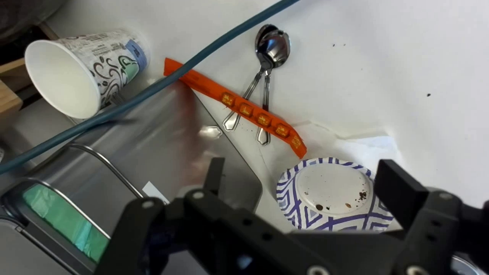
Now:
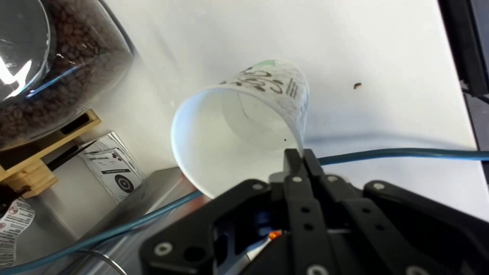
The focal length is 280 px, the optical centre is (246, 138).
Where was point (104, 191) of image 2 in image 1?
hidden
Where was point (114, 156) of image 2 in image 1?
hidden
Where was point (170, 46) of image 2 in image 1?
out of view
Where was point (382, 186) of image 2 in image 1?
on the gripper
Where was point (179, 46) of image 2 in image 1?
out of view
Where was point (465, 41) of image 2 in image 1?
out of view
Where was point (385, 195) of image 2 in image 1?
on the gripper
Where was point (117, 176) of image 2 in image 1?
hidden
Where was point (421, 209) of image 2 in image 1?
on the gripper
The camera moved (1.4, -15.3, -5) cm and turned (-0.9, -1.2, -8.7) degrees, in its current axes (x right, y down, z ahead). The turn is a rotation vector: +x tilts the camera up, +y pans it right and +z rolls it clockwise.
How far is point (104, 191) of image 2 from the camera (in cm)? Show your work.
Match in image 1: hidden, so can't triangulate
Estimated depth ~ 56.8 cm
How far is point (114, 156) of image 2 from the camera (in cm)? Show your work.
Match in image 1: hidden, so can't triangulate
Estimated depth ~ 47.3 cm
